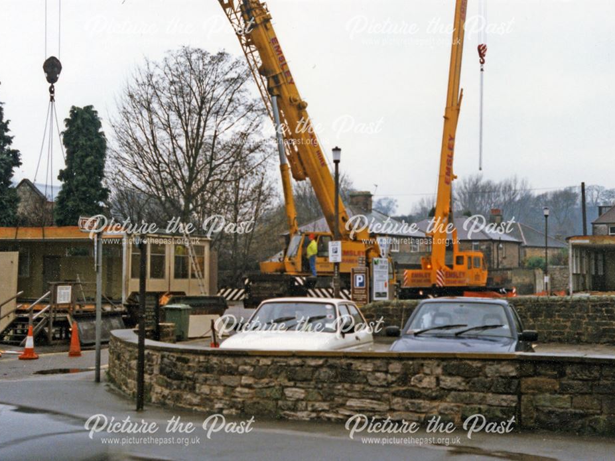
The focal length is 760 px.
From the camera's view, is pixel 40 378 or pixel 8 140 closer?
pixel 40 378

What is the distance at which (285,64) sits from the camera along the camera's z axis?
26.6m

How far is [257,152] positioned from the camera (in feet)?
132

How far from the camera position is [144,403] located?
9.89 metres

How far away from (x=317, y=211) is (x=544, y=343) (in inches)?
2142

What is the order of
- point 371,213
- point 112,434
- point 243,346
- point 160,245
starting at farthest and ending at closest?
point 371,213 → point 160,245 → point 243,346 → point 112,434

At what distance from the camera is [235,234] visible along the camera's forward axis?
4665cm

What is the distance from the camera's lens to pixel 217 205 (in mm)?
40926

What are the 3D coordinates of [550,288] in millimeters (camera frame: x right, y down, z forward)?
(15120, 3635, 47391)

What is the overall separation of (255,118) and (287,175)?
12881mm

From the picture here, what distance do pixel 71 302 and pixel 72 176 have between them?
72.1 ft

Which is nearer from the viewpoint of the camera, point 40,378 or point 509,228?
point 40,378

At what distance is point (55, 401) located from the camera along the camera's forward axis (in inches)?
389

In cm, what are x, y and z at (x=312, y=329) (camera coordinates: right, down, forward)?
(8, 143, 1090)

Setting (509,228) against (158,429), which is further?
(509,228)

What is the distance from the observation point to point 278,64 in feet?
86.9

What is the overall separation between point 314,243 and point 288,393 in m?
18.9

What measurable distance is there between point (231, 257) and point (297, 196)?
24929 millimetres

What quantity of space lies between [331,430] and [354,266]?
19.5 m

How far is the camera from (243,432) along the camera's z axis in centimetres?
801

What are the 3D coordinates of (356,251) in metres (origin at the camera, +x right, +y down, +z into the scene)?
(1.79, 0.75, 27.74)

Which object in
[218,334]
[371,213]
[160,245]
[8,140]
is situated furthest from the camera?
[371,213]

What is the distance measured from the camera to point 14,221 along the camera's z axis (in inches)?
1620
